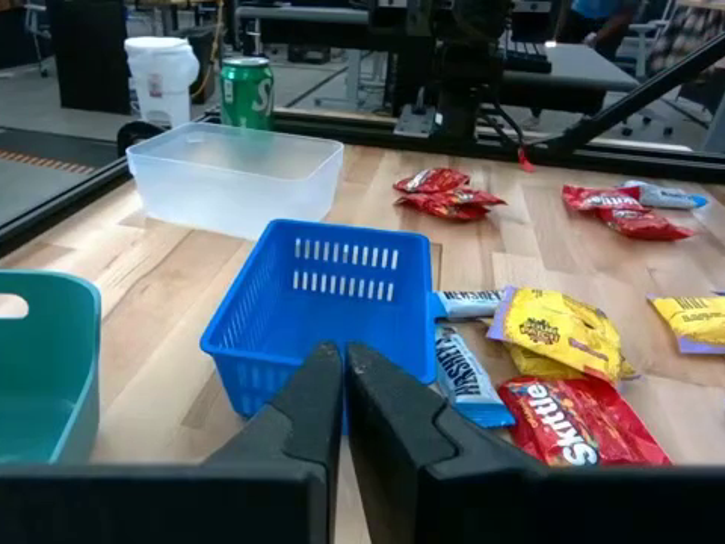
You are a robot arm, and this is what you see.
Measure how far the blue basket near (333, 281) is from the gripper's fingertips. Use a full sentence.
The blue basket near (333, 281) is located 25.5 cm from the end effector's fingertips.
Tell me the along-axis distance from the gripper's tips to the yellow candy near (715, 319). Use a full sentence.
The gripper's remaining advance to be level with the yellow candy near (715, 319) is 20.5 cm.
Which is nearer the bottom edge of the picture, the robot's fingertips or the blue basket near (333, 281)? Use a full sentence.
The robot's fingertips are closer to the bottom edge than the blue basket near (333, 281).
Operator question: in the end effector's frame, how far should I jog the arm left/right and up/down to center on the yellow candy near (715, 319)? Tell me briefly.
You'd move 27.3 cm to the right and 8.5 cm down.
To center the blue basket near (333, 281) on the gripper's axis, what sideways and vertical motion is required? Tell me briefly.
Shift 1.4 cm to the right and 7.2 cm down.
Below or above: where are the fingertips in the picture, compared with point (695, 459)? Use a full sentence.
In the picture, the fingertips are above point (695, 459).
